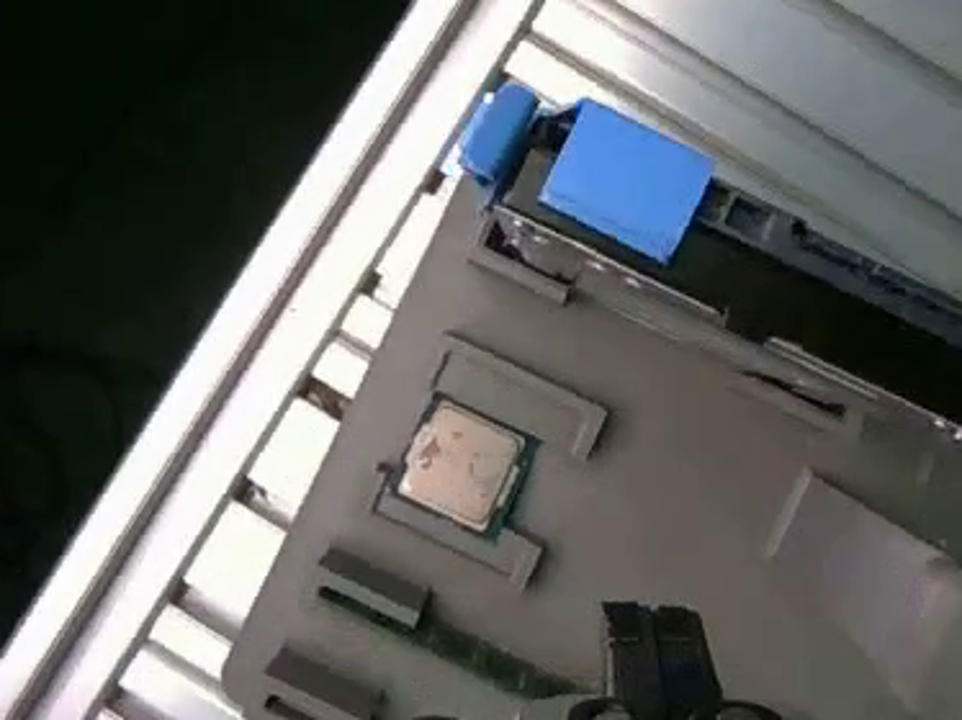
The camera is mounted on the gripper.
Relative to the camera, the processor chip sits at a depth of 32.1 centimeters.
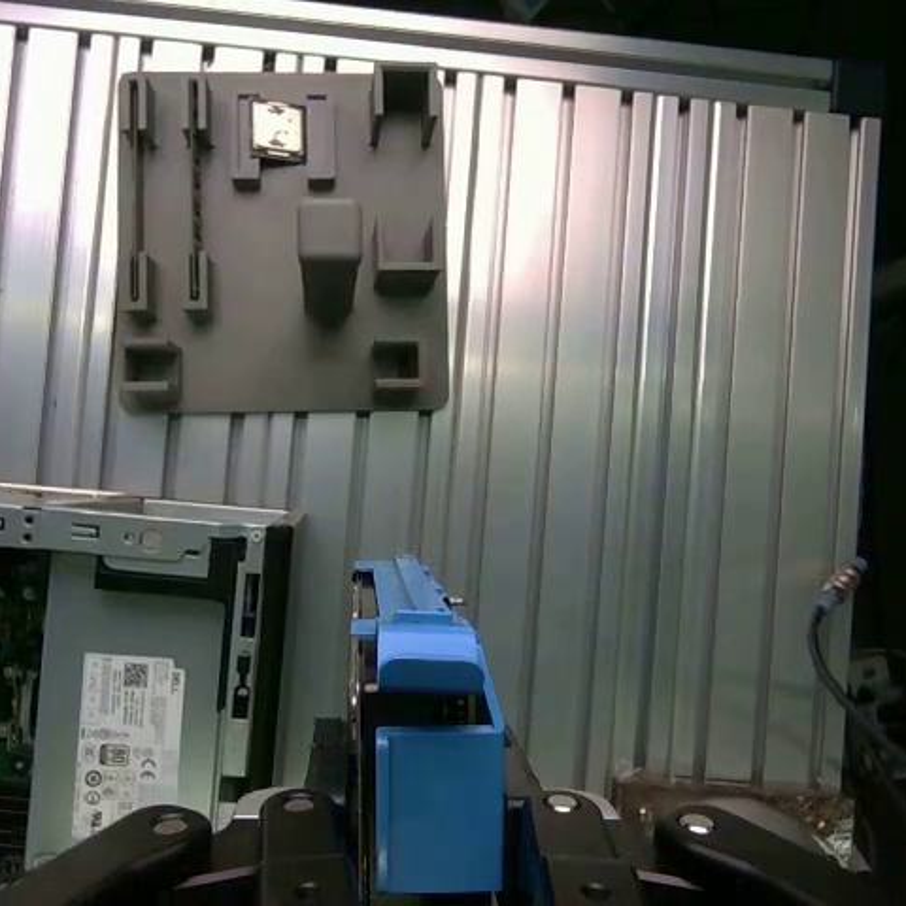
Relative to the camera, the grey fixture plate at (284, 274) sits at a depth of 47.3 centimeters.
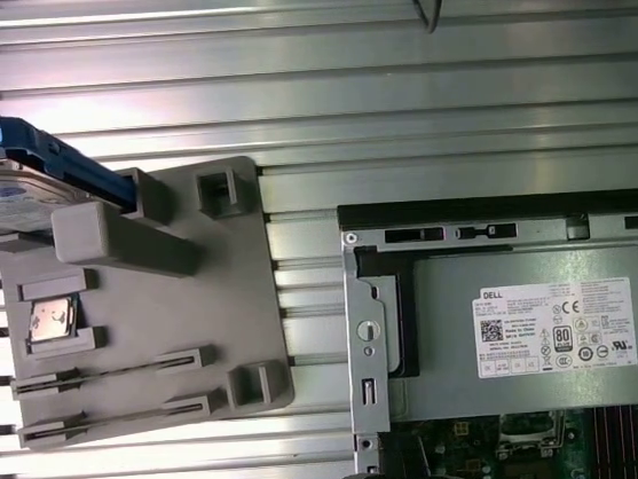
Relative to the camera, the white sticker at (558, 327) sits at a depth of 21.6 centimeters.
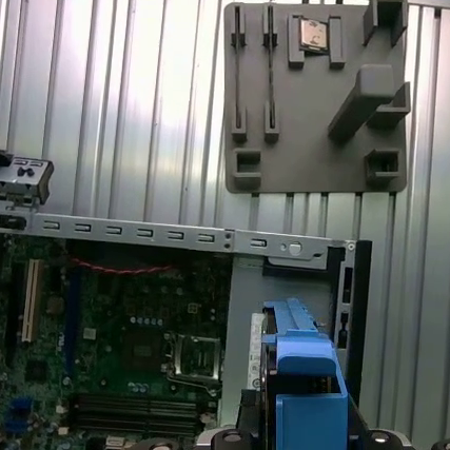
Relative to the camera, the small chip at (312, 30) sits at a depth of 46.9 centimeters.
